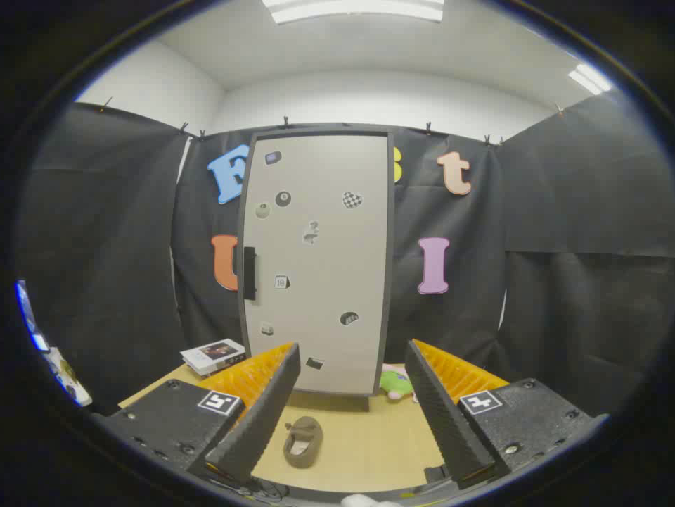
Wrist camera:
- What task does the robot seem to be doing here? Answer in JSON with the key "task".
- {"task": "The open gripper is facing a closed, sticker-covered door with a dark handle, possibly to open it, though the exact task isn't certain from one photo"}
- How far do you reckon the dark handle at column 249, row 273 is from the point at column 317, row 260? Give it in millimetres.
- My estimate is 190 mm.
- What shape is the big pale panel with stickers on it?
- It is a tall, upright rectangle.
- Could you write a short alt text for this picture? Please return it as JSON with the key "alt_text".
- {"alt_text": "Fisheye view of a two-fingered gripper facing a pale, sticker-dotted door panel on a wooden table, with colorful letters hung on black fabric behind it"}
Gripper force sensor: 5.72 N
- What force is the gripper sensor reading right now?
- The gripper force sensor reads 5.72 N.
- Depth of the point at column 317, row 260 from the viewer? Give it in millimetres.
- Roughly 549 mm.
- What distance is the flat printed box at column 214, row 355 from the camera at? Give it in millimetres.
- I'd estimate 714 mm.
